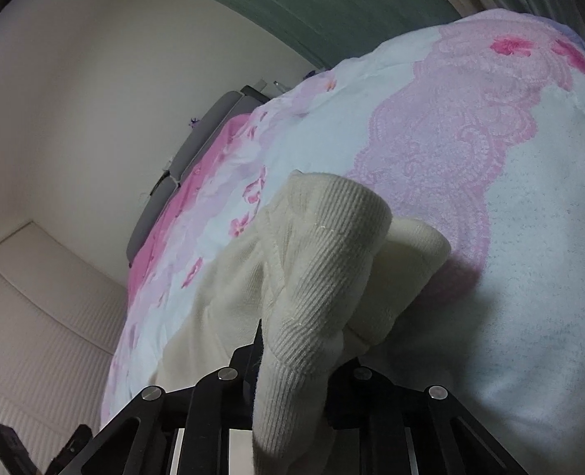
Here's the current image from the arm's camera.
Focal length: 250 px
what is distance of the ribbed cream waistband located at <329, 261> to the camera
(in mm) Number only.
56
depth of the spot at <481, 229>
(in mm) Number only.
81
When you look at this photo, can you tell me which of the two, the spot at <135, 288> or the spot at <130, 367>, is positioned farther away from the camera that took it?
spot at <135, 288>
What's the depth to the spot at <223, 111>, in mm? Number only.
1834
How much more distant than the spot at <373, 147> is the spot at <162, 199>, in mm? Number only.
1771
